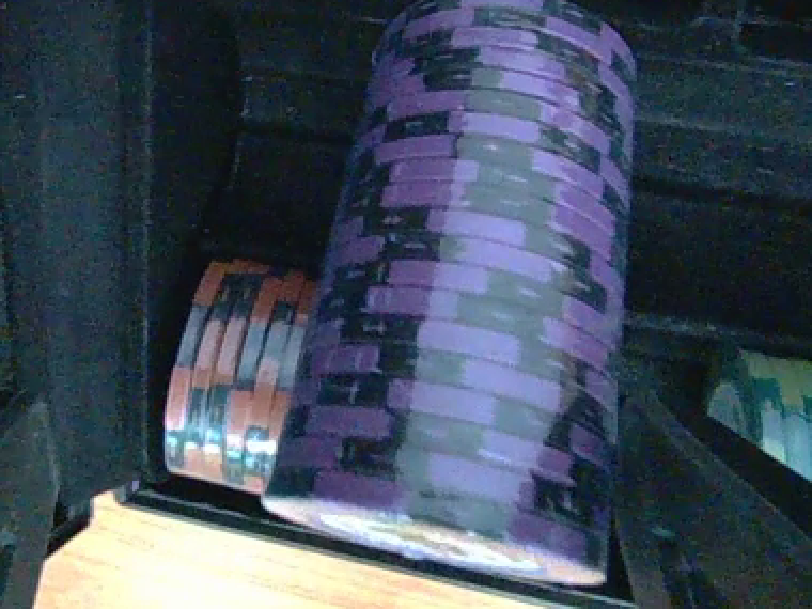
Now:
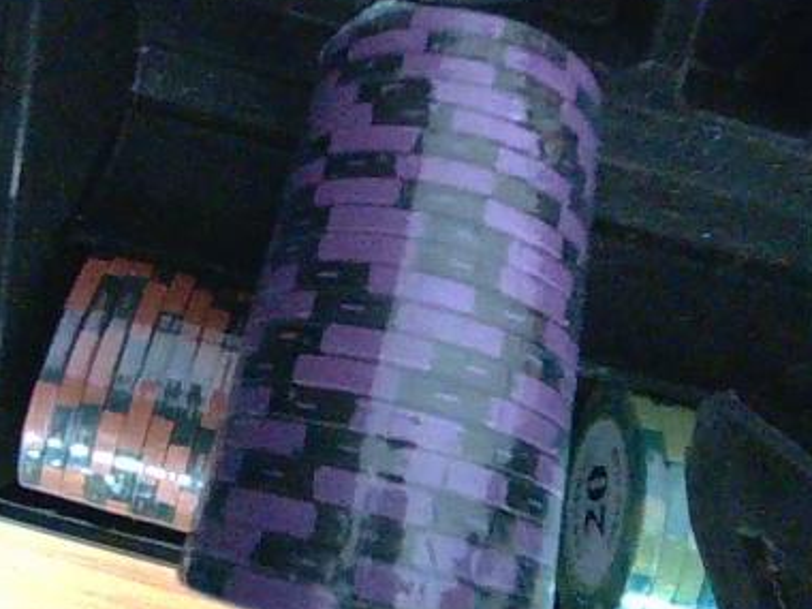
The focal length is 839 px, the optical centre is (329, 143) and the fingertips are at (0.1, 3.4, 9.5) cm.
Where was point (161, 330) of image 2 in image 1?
[277, 317]
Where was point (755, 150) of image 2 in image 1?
out of view
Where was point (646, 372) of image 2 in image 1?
[761, 328]
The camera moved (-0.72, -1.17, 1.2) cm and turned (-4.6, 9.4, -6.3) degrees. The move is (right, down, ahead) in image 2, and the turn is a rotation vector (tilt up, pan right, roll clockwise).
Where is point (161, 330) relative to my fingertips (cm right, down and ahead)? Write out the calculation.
In image 1: (277, 317)
Lens distortion: small
Corrected for the turn = (277, 317) rotated by (4.6, -9.4, 6.3) degrees = (122, 237)
Parallax in y = 237 - 330 = -93 px
Pixels from centre = 237 - 143 = 94 px
Depth = (focal length × move down - pixels from centre × move ahead) / parallax = (839 × (-1.17) - 94 × 1.2) / (-93) = (-981.63 - 112.8) / (-93) = -1094.43 / (-93) = 11.8 cm
Right of the camera = (x - centre x) × depth / focal length = (161 - 329) × 11.8 / 839 = -2.4 cm
Down from the camera = (y - centre y) × depth / focal length = (330 - 143) × 11.8 / 839 = 2.6 cm
From the fingertips = (right, down, depth) - fingertips = (-2.4, 2.6, 11.8) - (0.1, 3.4, 9.5) = (-2.5, -0.8, 2.3) cm
Between the fingers? no
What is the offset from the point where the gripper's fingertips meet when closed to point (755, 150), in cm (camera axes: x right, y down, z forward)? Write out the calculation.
In image 1: out of view, so can't triangulate
Estimated depth ≈ 11.4 cm
Right of the camera = (x - centre x) × depth / focal length = (755 - 329) × 11.4 / 839 = 5.8 cm
Down from the camera = (y - centre y) × depth / focal length = (150 - 143) × 11.4 / 839 = 0.1 cm
From the fingertips = (right, down, depth) - fingertips = (5.8, 0.1, 11.4) - (0.1, 3.4, 9.5) = (5.7, -3.3, 1.9) cm
Between the fingers? no
